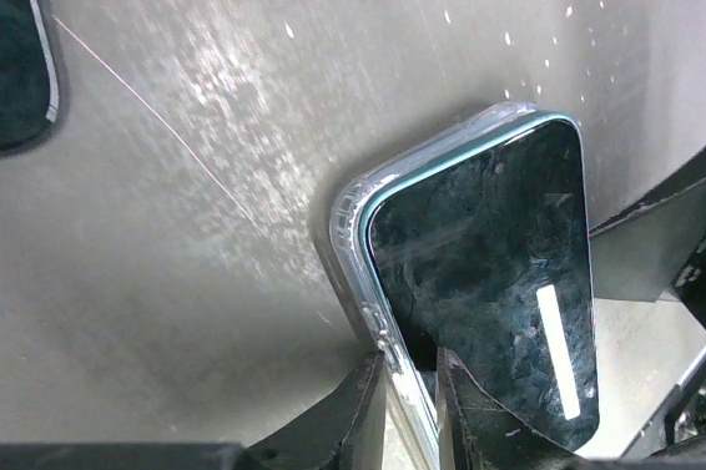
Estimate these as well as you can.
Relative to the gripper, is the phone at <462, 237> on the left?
No.
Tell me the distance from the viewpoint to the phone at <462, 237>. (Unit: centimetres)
13.5
